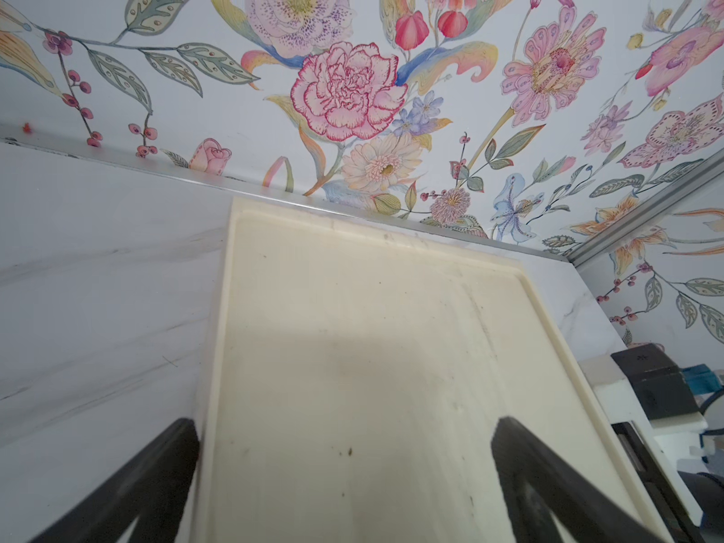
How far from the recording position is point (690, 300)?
67.7 centimetres

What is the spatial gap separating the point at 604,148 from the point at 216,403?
75.5 centimetres

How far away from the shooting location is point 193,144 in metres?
0.419

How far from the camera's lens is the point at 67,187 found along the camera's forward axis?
32.8 centimetres

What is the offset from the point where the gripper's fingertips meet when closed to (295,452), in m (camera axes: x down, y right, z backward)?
(0.012, -0.020, -0.013)

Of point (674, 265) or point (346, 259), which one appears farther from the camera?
point (674, 265)

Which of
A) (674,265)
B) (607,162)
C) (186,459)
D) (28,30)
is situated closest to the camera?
(186,459)

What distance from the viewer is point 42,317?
0.847 feet

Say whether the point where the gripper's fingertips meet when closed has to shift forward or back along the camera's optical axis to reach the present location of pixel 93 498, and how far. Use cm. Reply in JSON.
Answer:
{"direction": "back", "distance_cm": 3.4}

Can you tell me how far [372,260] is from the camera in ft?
0.562

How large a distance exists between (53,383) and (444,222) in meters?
0.634

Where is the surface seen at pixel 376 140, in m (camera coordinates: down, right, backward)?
(-0.195, 0.021, -0.481)

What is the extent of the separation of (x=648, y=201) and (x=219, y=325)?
37.79 inches

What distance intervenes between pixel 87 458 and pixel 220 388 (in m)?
0.220

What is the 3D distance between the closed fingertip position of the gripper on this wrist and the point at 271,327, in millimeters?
54

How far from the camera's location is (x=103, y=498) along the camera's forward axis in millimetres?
62

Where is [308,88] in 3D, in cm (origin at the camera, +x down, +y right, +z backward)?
(-22.8, -7.2, -39.8)

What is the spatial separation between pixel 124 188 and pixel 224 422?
382mm

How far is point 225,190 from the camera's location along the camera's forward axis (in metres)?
0.430

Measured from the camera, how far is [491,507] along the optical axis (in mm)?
124

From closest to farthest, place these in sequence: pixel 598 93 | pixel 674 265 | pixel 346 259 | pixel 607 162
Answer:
pixel 346 259, pixel 598 93, pixel 607 162, pixel 674 265

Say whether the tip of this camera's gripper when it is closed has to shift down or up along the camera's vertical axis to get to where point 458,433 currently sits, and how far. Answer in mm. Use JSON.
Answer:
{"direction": "down", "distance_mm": 18}

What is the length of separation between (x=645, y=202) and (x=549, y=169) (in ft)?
1.038

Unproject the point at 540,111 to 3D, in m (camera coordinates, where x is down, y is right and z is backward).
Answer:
(-0.245, 0.291, -0.507)

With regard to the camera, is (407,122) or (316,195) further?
(316,195)

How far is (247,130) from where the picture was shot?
421 mm

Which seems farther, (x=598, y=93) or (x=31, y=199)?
(x=598, y=93)
